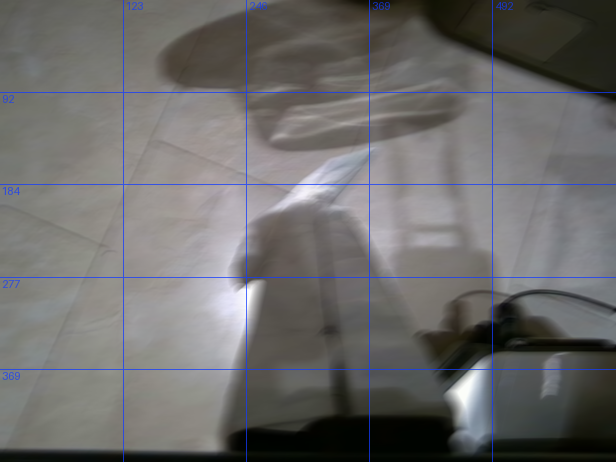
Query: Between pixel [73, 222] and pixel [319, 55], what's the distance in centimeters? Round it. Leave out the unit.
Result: 55
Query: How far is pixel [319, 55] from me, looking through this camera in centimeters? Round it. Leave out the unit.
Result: 81
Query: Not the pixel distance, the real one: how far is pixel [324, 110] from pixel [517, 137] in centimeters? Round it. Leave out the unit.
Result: 37
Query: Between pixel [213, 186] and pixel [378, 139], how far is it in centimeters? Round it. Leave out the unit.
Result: 32
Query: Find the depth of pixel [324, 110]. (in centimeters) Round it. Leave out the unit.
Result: 79
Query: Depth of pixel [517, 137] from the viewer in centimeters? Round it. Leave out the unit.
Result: 81
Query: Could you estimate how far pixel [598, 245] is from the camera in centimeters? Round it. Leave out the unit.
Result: 80
